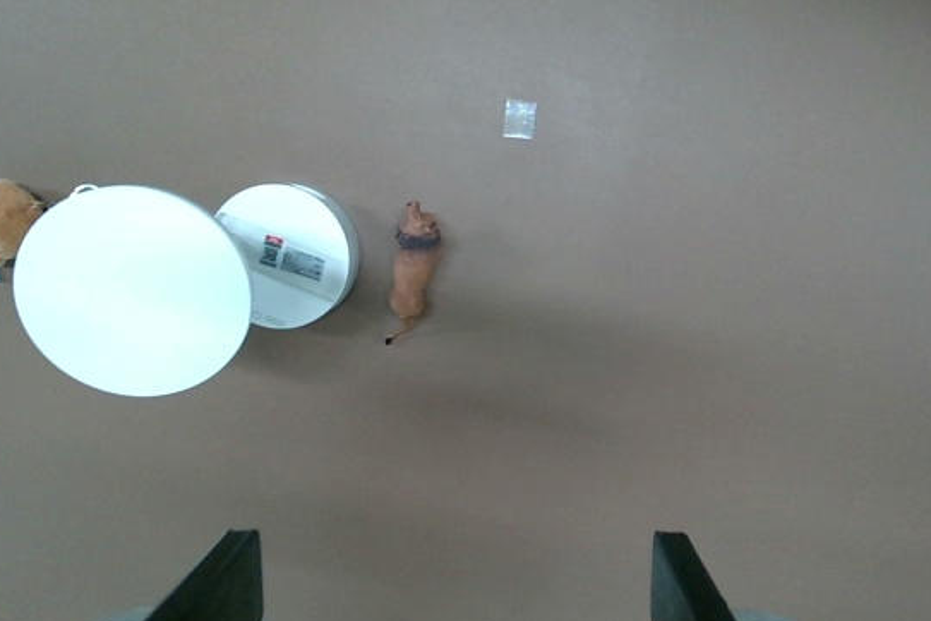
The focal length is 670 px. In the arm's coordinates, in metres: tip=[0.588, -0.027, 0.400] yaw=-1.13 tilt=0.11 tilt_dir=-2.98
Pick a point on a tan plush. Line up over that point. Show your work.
Tan plush: pixel (417, 232)
Where the gripper would land: (503, 274)
Offset right in the picture ≈ -0.061 m
Offset up in the picture ≈ 0.045 m
Picture right, in the arm's axes = (cos(yaw), sin(yaw)) = (cos(-1.13), sin(-1.13)) = (0.427, -0.904)
Picture up, in the arm's axes = (-sin(yaw), cos(yaw)) = (0.904, 0.427)
Move = offset right × picture right + offset up × picture up = -0.061 × (0.427, -0.904) + 0.045 × (0.904, 0.427) = (0.015, 0.074) m
Goal = tip + move = (0.588, -0.027) + (0.015, 0.074) = (0.603, 0.047) m
Length of the move = √(0.015² + 0.074²) = 0.076 m
Lined up before the move (within 0.02 m)? 0.076 ≥ 0.02, so no
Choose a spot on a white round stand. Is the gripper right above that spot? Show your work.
White round stand: pixel (295, 235)
Where the gripper would land: (503, 274)
Offset right in the picture ≈ -0.165 m
Offset up in the picture ≈ 0.040 m
Picture right, in the arm's axes = (cos(yaw), sin(yaw)) = (cos(-1.13), sin(-1.13)) = (0.427, -0.904)
Picture up, in the arm's axes = (-sin(yaw), cos(yaw)) = (0.904, 0.427)
Move = offset right × picture right + offset up × picture up = -0.165 × (0.427, -0.904) + 0.040 × (0.904, 0.427) = (-0.034, 0.166) m
Goal = tip + move = (0.588, -0.027) + (-0.034, 0.166) = (0.554, 0.139) m
Length of the move = √((-0.034)² + 0.166²) = 0.169 m
Lined up (within 0.02 m)? 0.169 ≥ 0.02, so no
